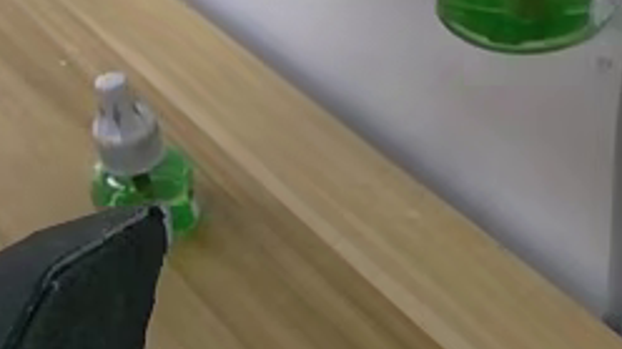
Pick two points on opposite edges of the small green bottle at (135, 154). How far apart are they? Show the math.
Real span ≈ 3.9 cm
Edge pixels: (97, 153), (185, 157)
Span in pixels = √((185 - 97)² + (157 - 153)²) = 88 px
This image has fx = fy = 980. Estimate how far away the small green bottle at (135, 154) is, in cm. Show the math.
Depth = focal length × real span / span in pixels = 980 × 3.9 / 88 = 43.4 cm
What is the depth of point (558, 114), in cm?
39.7
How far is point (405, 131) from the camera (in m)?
0.480
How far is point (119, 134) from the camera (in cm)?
40.0
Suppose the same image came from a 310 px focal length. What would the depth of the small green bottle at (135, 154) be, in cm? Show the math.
Depth = focal length × real span / span in pixels = 310 × 3.9 / 88 = 13.7 cm
